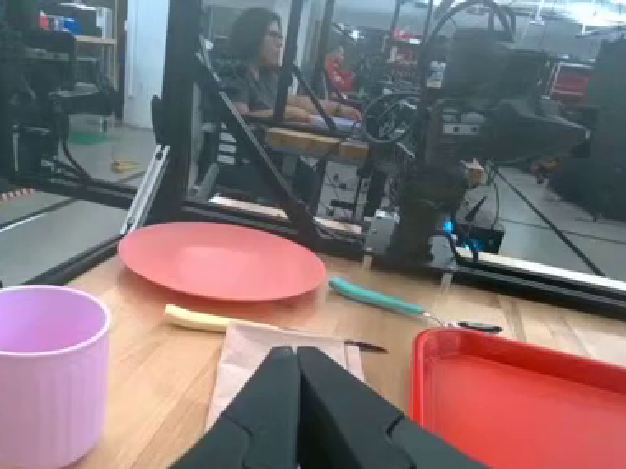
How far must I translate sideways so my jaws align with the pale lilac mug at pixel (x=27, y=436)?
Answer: 13.0 cm to the left
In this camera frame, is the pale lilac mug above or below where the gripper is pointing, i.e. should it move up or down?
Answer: down
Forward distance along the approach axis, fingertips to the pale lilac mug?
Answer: 15.3 cm
